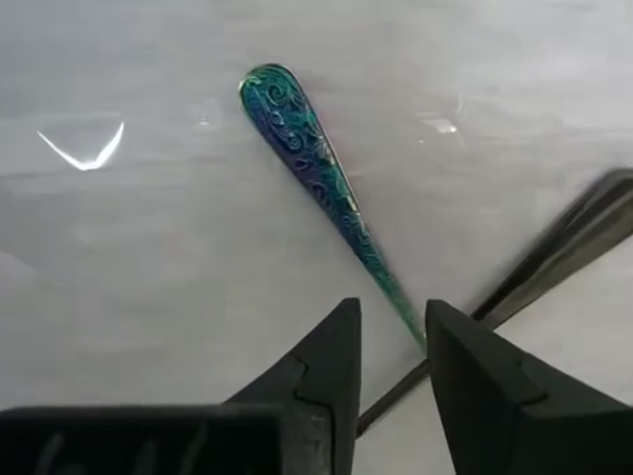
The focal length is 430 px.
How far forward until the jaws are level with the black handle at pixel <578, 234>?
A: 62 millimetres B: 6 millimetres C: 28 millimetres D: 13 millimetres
C
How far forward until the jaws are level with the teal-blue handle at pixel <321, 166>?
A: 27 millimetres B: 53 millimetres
A
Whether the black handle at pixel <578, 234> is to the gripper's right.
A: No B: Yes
B
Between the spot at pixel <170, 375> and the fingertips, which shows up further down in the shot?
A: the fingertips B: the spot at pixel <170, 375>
B
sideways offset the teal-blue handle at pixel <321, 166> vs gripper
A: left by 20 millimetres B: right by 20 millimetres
A
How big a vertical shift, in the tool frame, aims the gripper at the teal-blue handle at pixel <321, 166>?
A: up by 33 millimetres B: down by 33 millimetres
A
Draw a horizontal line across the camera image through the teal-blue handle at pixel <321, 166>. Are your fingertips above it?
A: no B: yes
A
